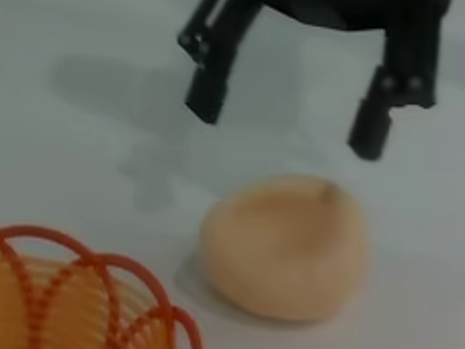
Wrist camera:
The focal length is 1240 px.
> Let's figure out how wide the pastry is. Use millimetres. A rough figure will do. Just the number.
63
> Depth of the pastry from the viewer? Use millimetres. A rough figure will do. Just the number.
455
